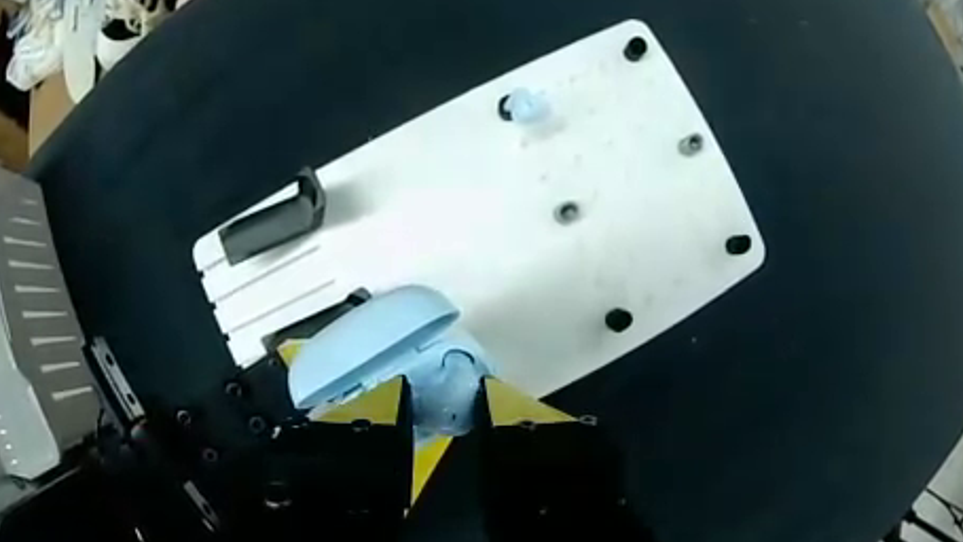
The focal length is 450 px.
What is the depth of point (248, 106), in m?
0.252
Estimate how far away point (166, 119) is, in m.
0.259
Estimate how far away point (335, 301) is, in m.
0.226
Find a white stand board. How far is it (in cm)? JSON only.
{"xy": [447, 204], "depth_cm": 22.6}
